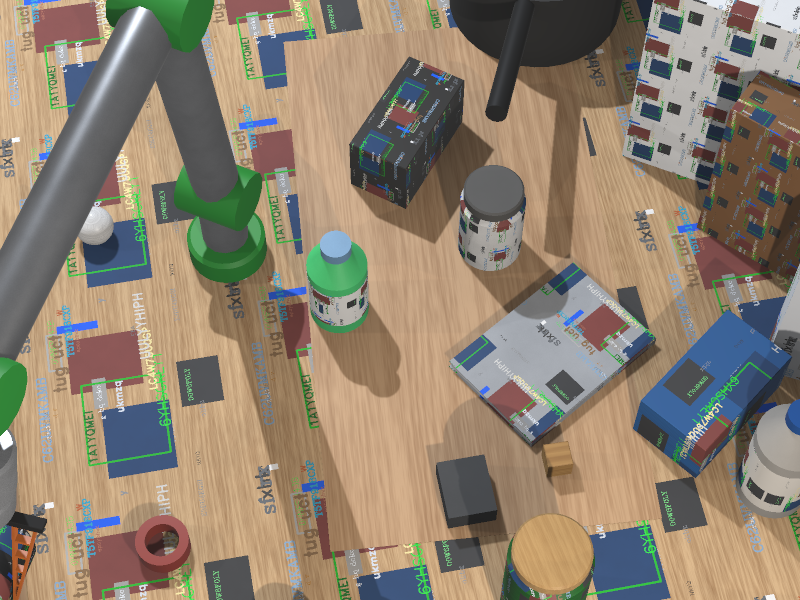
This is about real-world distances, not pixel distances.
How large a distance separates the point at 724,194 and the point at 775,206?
0.191 feet

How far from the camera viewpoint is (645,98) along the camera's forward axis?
1696mm

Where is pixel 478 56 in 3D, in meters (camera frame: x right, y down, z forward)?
(0.087, -0.270, 1.858)

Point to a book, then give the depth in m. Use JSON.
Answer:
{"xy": [552, 353], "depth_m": 1.660}

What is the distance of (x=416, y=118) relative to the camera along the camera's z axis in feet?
5.657

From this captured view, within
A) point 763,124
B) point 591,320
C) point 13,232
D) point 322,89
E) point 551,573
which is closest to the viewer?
point 13,232

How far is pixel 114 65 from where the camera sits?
1.295 m

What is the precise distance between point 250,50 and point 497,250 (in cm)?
39.3

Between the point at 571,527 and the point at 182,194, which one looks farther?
the point at 182,194

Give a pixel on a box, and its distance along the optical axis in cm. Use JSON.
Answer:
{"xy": [406, 132], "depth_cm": 171.5}

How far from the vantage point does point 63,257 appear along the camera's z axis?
126.2cm

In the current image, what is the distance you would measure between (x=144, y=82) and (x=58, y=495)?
478 millimetres

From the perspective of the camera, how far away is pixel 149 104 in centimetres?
182.5

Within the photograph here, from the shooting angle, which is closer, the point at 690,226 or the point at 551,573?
the point at 551,573

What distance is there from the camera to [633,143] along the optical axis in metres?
1.766

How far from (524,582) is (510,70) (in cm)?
53.9

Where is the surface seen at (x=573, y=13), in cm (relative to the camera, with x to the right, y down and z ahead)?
(18.4, -30.3, 177.5)

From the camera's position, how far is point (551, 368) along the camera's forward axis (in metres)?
1.651

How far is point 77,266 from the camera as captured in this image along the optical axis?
5.653 feet
